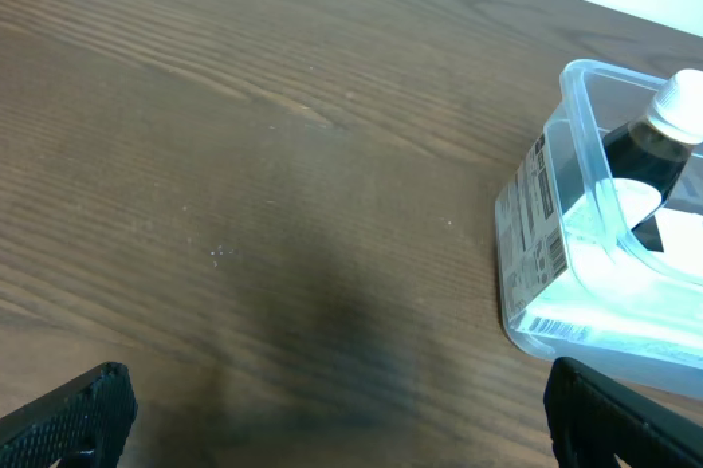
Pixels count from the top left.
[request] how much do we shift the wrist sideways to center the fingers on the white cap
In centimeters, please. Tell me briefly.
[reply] From here, 16.2 cm right.
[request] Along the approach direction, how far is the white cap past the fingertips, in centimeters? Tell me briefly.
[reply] Roughly 12.5 cm ahead of the tips.
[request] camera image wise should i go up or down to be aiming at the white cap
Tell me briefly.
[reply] Looks like up.
